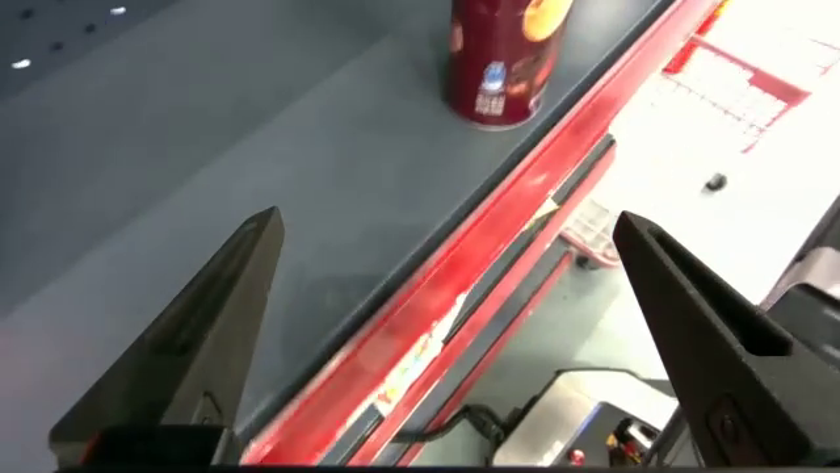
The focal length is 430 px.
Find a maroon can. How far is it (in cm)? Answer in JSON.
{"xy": [505, 30], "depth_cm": 21.8}
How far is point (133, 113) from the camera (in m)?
0.282
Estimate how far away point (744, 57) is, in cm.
60.7
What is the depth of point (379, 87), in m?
0.288
